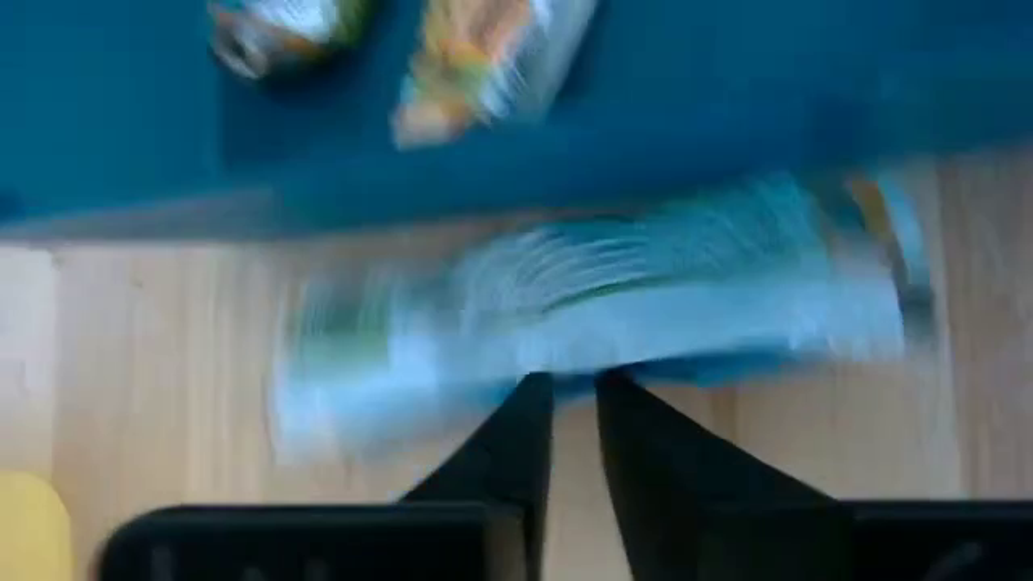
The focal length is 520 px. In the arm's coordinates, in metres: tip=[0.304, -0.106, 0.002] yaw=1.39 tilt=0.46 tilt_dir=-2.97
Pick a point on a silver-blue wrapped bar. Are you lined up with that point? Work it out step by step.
Silver-blue wrapped bar: pixel (646, 299)
Going straight down, the gripper lands at: (569, 387)
Error right in the picture ≈ 0.015 m
Error up in the picture ≈ 0.018 m
Picture right, in the arm's axes = (cos(yaw), sin(yaw)) = (cos(1.39), sin(1.39)) = (0.180, 0.984)
Picture up, in the arm's axes = (-sin(yaw), cos(yaw)) = (-0.984, 0.180)
Move = error right × picture right + error up × picture up = 0.015 × (0.180, 0.984) + 0.018 × (-0.984, 0.180) = (-0.015, 0.018) m
Goal = tip + move = (0.304, -0.106) + (-0.015, 0.018) = (0.289, -0.088) m
Length of the move = √((-0.015)² + 0.018²) = 0.023 m
Lined up (within 0.02 m)? 0.023 ≥ 0.02, so no
